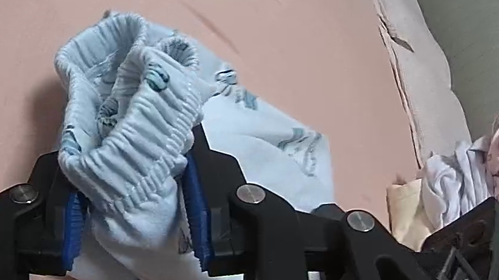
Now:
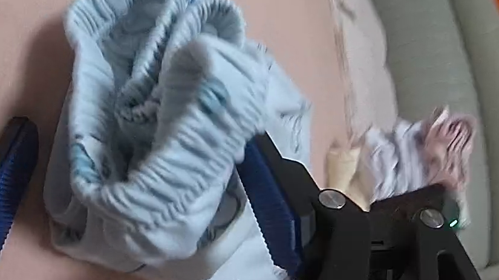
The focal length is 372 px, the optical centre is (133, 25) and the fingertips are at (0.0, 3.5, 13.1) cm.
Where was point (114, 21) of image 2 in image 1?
[100, 66]
